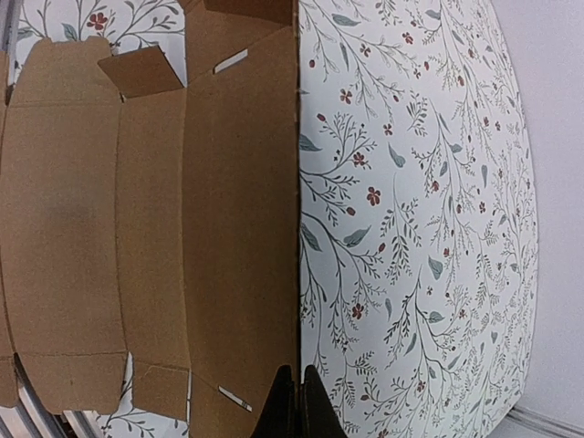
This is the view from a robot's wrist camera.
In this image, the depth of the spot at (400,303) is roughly 294 mm.
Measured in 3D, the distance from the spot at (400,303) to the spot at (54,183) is 312 mm.
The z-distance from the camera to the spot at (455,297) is 340 mm.
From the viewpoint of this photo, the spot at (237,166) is 148 mm away.
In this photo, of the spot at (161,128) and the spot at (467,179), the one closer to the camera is the spot at (161,128).
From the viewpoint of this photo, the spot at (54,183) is 155 mm away.
